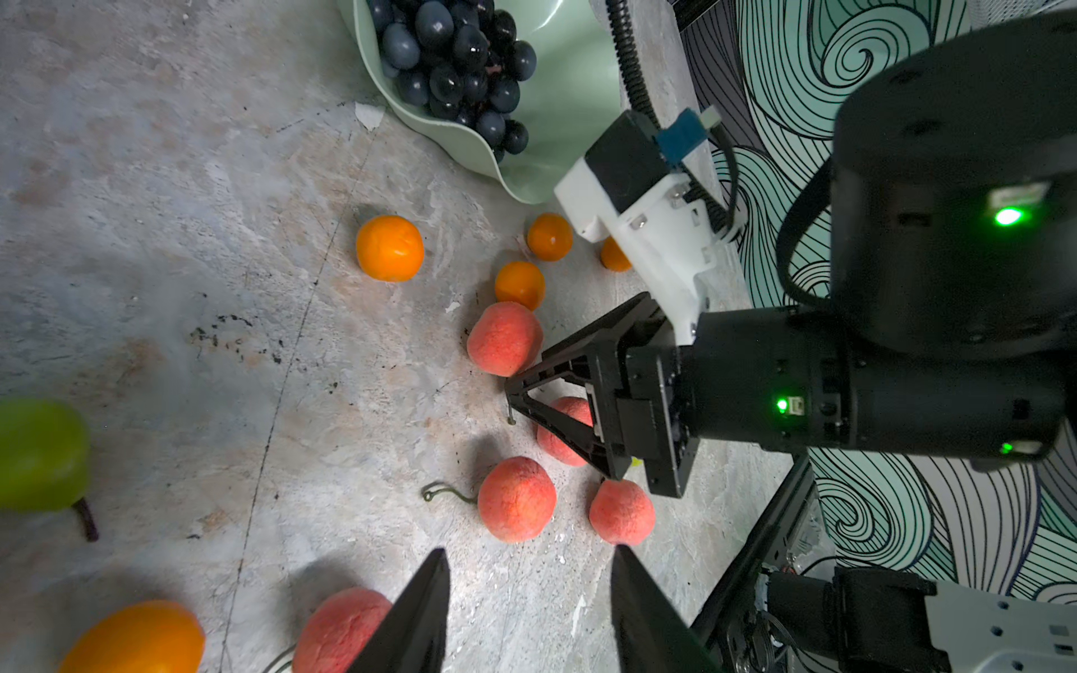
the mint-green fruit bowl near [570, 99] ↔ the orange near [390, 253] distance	20.2 centimeters
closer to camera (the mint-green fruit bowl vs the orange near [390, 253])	the orange
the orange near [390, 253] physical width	3.1 centimeters
